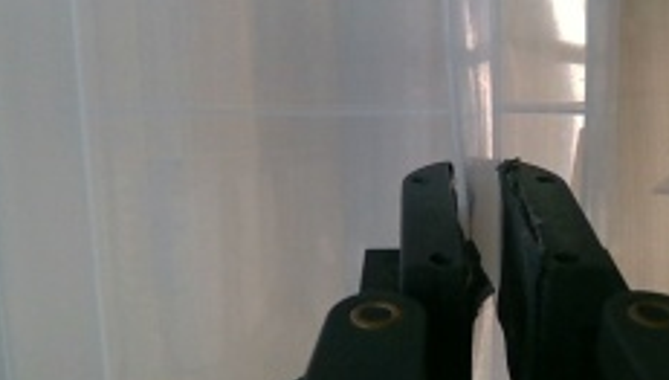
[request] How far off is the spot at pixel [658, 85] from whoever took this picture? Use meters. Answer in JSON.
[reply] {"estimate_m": 0.219}
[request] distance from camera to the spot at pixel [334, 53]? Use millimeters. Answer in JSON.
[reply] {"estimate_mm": 192}
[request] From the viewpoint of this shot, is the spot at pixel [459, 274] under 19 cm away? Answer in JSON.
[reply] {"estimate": true}
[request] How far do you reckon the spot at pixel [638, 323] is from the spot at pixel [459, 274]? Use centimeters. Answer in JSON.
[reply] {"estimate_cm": 2.2}
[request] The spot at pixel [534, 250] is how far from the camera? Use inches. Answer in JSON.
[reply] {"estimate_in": 3.2}
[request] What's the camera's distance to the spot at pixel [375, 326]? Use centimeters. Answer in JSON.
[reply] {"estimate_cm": 7.1}
